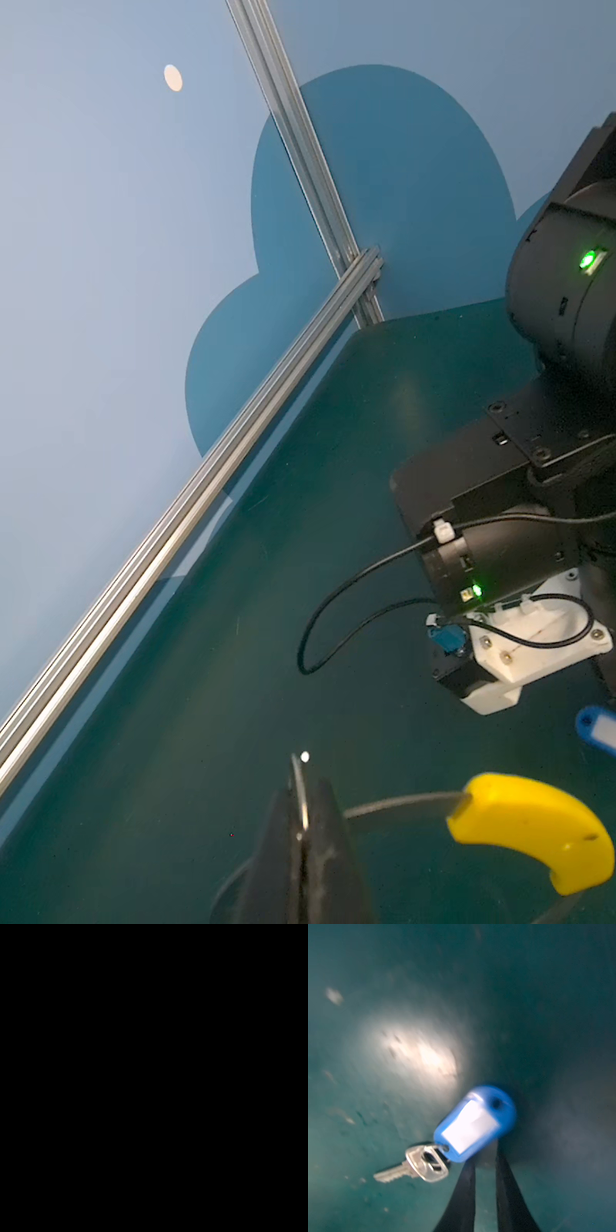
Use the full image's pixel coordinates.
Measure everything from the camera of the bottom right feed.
| gripper line to the keys at <471, 1128>, vertical (wrist cam) (centimetres; use signs: + is up) | +2.8 |
| side offset the keys at <471, 1128> (centimetres; positive means right) | -0.4 |
| the keys at <471, 1128> distance from viewpoint (centimetres) | 7.9 |
